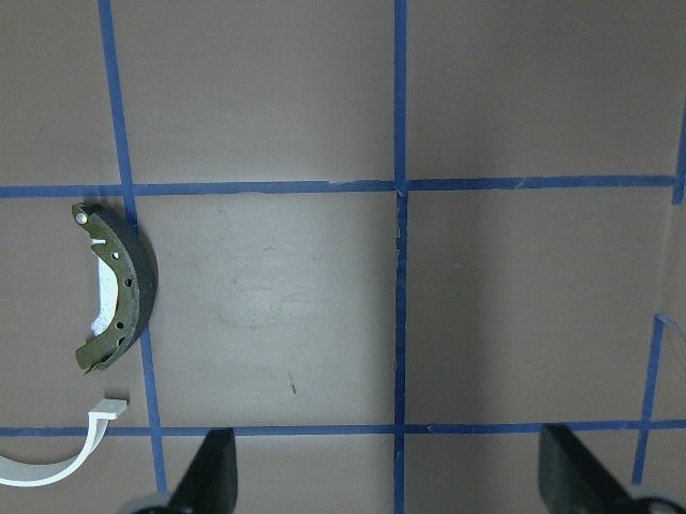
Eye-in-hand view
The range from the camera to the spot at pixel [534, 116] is 42 cm.
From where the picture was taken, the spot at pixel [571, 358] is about 47 cm away.
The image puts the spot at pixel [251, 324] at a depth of 47 cm.
